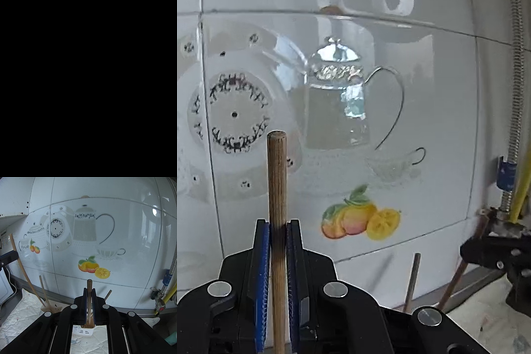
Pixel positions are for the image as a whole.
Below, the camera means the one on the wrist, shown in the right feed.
[request] Does the camera see the spot at (205, 157) at a greater distance than the spot at (491, 201)? (Y/N)
[reply] N
[request] Find the depth of the spot at (348, 158). Round it. Tell me briefly.
[reply] Roughly 30 cm.
[request] Along the viewing direction, how far away is the spot at (509, 2)? Round it. Answer in a sentence.
[reply] The camera is 38 cm from the spot at (509, 2).
[request] Is the spot at (319, 325) nearer the camera than the spot at (473, 190) is? (Y/N)
[reply] Y
[request] So how far away from us is the spot at (498, 278) in this picture? Round it. Tell me briefly.
[reply] Close to 49 cm.
[request] Tell me the distance between the spot at (491, 201) and the spot at (205, 157). Round it. Answer in a sentence.
[reply] It comes to 41 cm.
[request] Estimate the true distance between the spot at (509, 2) and the spot at (348, 158). Round it. Tell me briefly.
[reply] Roughly 37 cm.
